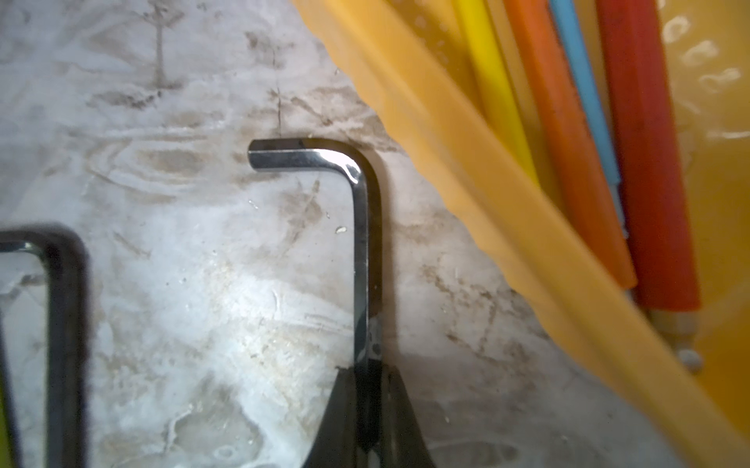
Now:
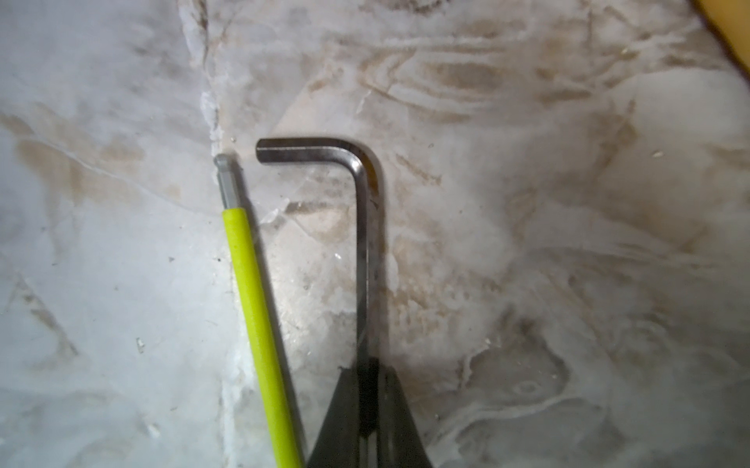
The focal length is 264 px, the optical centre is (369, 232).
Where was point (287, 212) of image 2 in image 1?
[22, 284]
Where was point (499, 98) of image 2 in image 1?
[201, 181]
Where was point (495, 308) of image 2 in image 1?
[196, 374]
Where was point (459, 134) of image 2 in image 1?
[166, 213]
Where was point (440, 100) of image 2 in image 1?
[151, 183]
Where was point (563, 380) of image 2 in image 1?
[258, 446]
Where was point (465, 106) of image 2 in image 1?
[171, 188]
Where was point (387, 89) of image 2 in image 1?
[107, 174]
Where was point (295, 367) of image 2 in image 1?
[23, 428]
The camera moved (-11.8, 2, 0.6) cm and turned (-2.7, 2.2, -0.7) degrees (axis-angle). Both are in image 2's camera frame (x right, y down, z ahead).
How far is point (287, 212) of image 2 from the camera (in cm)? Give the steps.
Same point in image 1: (22, 284)
Lens distortion: small
With the camera's turn undone = (22, 284) rotated by (2.7, -2.2, 0.7) degrees = (-5, 269)
Shift in x = -5 - 287 = -292 px
Pixels from centre = -5 - 369 = -374 px
Depth = (focal length * move right - pixels from centre * move ahead) / shift = (264 * (-11.8) - (-374) * 0.6) / (-292) = (-3115.2 - (-224.4)) / (-292) = -2890.8 / (-292) = 9.9 cm
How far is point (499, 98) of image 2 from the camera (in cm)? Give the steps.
Same point in image 1: (201, 181)
Lens distortion: small, but non-square pixels can throw off triangulation
Depth: about 9.5 cm
